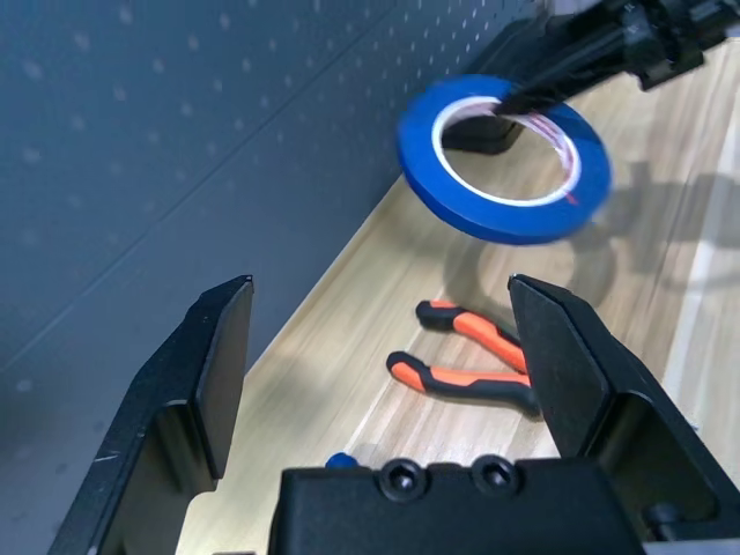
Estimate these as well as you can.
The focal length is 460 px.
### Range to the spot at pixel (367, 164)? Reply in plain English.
The spot at pixel (367, 164) sits 42.6 cm from the camera.

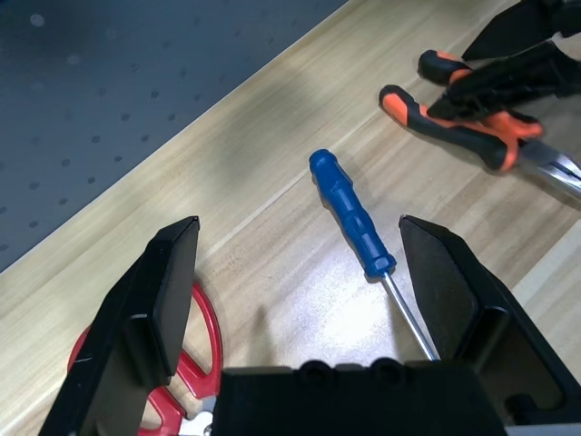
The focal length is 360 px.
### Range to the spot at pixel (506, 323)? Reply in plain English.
The spot at pixel (506, 323) sits 7.9 cm from the camera.

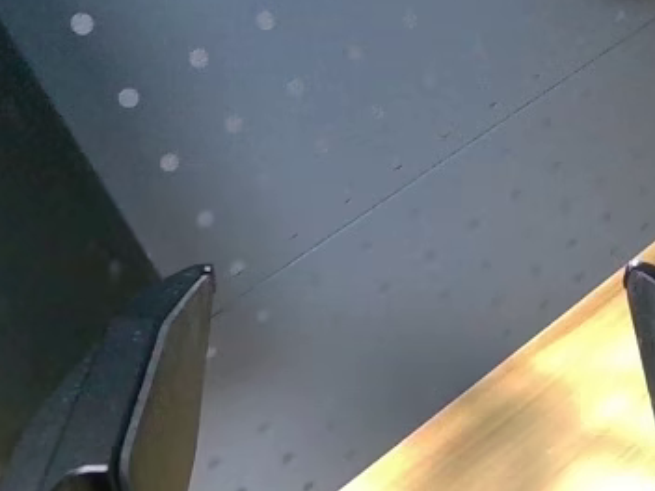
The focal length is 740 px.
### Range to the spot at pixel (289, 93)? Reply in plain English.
The spot at pixel (289, 93) sits 25.9 cm from the camera.

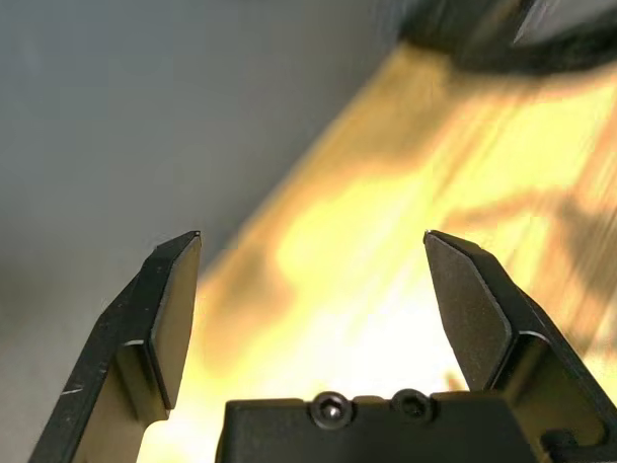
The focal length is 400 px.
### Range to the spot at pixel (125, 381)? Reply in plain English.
The spot at pixel (125, 381) sits 7.8 cm from the camera.

